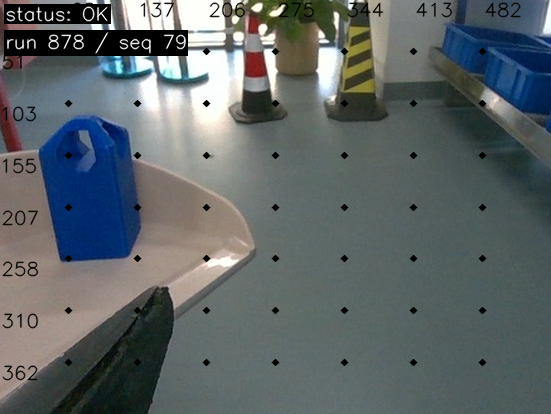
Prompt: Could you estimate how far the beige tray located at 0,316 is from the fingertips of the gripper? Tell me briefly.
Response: 0.28 m, roughly.

